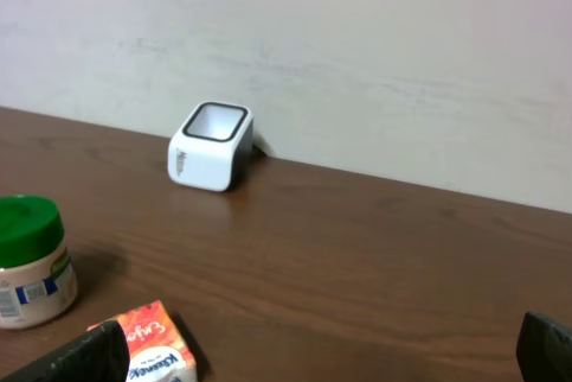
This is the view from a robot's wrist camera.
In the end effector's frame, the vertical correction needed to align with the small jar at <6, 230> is 5 centimeters down.
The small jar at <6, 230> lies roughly 27 centimeters from the fingertips.
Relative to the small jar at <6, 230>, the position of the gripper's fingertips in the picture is lower.
